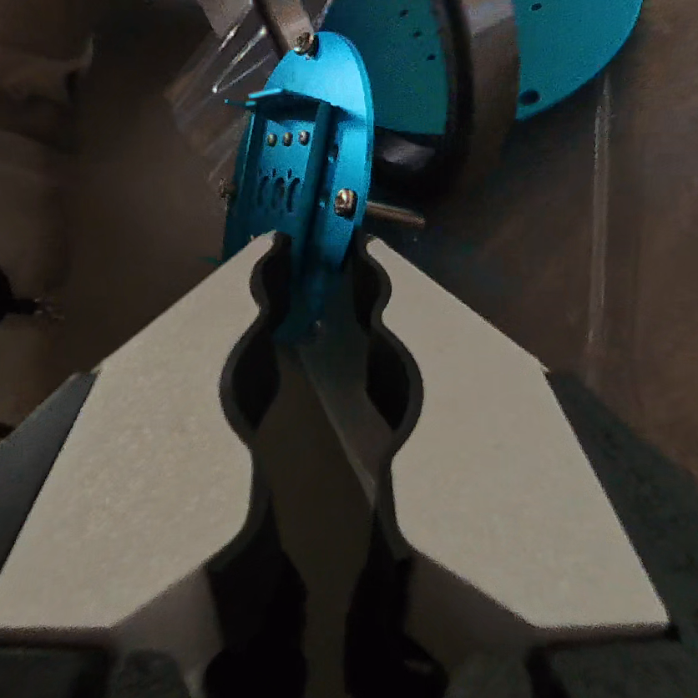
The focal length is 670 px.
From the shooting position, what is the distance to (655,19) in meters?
0.150

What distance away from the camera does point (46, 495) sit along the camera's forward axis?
0.077 meters

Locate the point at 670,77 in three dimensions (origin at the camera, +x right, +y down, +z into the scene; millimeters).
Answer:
(70, -60, 145)

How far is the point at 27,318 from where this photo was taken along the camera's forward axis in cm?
25.9

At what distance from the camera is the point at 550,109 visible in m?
0.159

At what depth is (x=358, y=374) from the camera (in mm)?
170

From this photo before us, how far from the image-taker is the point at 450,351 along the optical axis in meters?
0.100

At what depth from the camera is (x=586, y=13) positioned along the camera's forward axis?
152 millimetres

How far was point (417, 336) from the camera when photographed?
10.2 centimetres

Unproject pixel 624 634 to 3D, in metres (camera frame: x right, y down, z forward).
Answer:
(0.026, 0.026, 0.066)

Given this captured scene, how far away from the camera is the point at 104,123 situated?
286 millimetres
